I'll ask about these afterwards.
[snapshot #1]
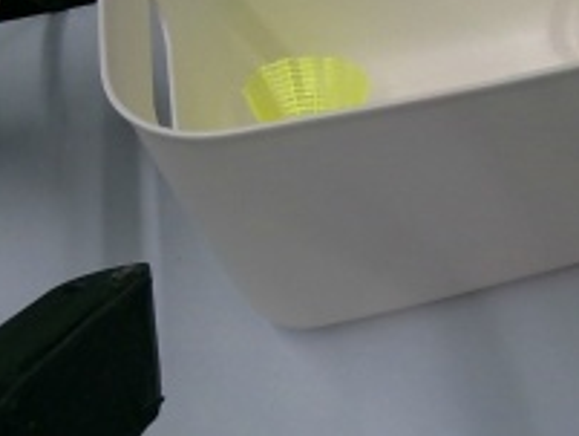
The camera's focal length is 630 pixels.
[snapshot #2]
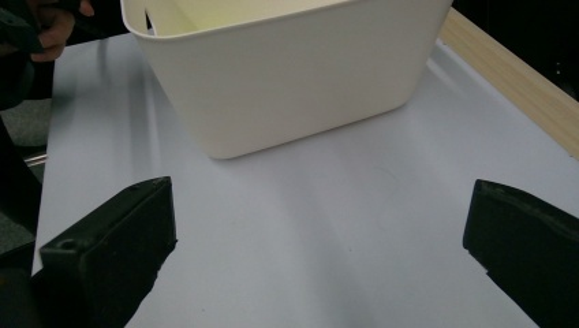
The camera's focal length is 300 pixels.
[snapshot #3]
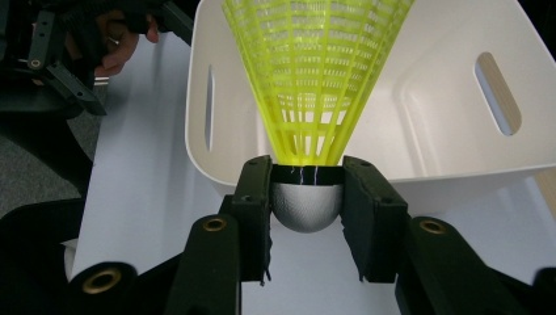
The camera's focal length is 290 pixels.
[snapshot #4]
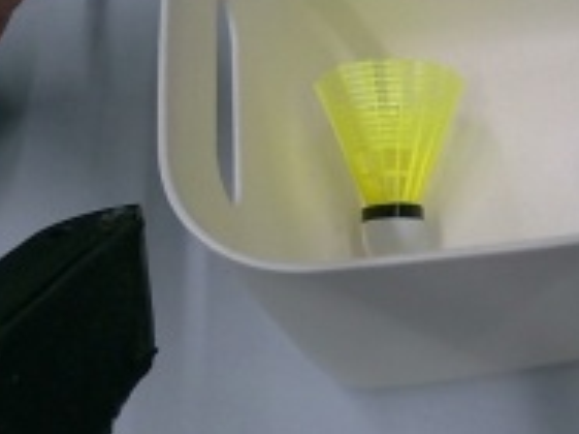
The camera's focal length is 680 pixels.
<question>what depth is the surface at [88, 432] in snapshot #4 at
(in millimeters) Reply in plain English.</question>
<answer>It's about 78 millimeters away.</answer>
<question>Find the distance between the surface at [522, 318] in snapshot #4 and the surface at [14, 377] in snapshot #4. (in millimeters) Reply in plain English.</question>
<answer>Around 146 millimeters, point to point.</answer>
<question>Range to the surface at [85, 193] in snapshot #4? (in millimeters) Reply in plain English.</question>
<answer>Somewhere near 344 millimeters.</answer>
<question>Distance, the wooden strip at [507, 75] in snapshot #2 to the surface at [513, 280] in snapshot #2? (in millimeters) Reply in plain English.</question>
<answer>approx 418 millimeters</answer>
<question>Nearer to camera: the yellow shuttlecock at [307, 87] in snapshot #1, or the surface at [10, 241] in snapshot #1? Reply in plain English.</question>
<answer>Going with the yellow shuttlecock at [307, 87] in snapshot #1.</answer>
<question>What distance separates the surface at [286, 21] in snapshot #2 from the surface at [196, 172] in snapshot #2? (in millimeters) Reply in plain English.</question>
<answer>Roughly 175 millimeters.</answer>
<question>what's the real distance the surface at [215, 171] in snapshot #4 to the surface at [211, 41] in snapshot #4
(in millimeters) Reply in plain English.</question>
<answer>Roughly 46 millimeters in a straight line.</answer>
